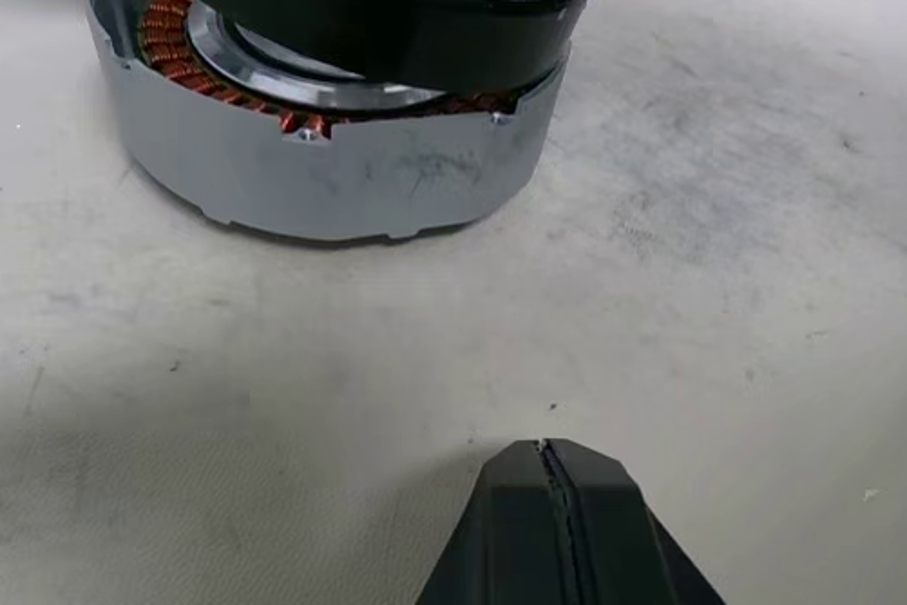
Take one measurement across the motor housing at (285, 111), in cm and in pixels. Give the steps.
Physical span ~ 7.7 cm
Edges: (108, 76), (537, 162)
Span in the image = sqrt((537 - 108)**2 + (162 - 76)**2) = 438 px
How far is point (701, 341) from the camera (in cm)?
13.4
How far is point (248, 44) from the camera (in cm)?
12.8
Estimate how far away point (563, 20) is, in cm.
11.4
